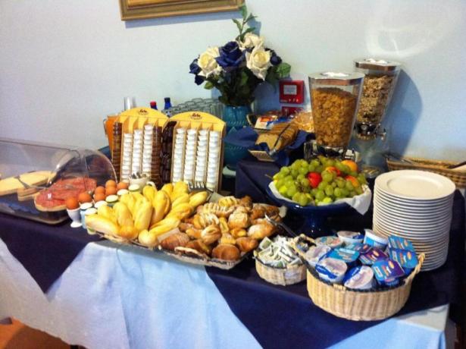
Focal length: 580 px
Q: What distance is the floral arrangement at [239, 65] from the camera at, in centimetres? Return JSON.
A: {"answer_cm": 201.2}
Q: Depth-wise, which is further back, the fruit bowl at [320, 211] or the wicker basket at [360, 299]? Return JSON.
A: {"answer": "fruit bowl"}
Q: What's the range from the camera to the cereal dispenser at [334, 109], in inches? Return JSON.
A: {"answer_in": 71.3}
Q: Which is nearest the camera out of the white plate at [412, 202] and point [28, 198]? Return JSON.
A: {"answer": "white plate at [412, 202]"}
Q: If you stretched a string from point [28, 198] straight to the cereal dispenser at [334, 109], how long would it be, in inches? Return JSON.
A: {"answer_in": 41.4}
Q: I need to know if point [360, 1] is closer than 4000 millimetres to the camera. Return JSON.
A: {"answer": true}
